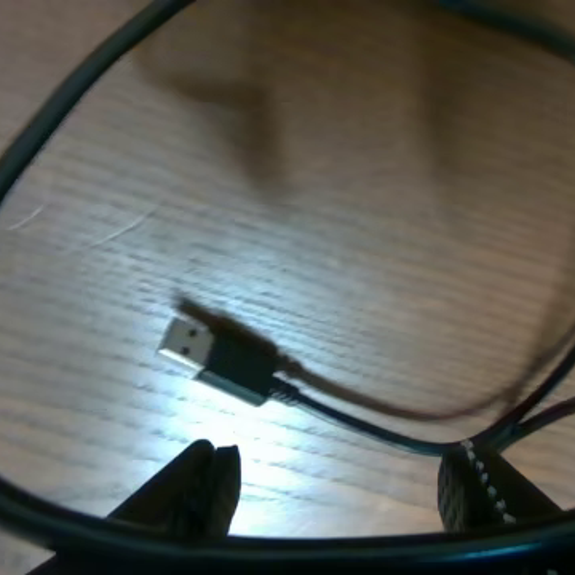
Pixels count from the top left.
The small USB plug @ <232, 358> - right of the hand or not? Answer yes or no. no
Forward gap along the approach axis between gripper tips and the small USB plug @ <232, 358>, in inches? 2.2 in
